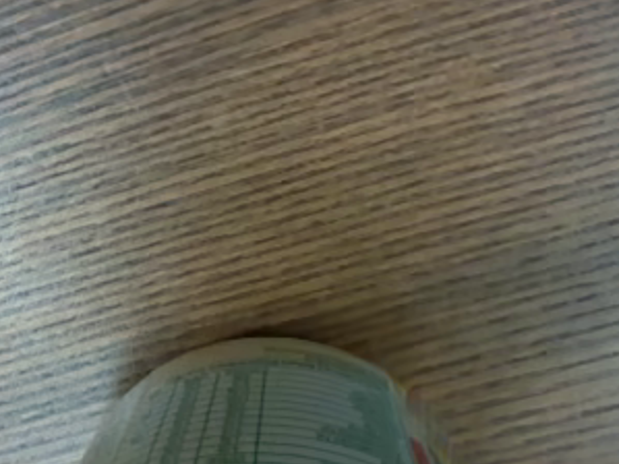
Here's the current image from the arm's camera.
Prompt: Tell me how far it is between the spot at 94,272 and the spot at 421,241. [mm]
Response: 56 mm

Prompt: Less than 60 mm from the camera: is that where the spot at 301,305 is? Answer yes or no.
Response: No

Prompt: How far into the scene is the spot at 98,114, counting from the camera? [mm]
Response: 108 mm

Prompt: Estimate how far from the lens the spot at 421,241 is. [mm]
Response: 114 mm

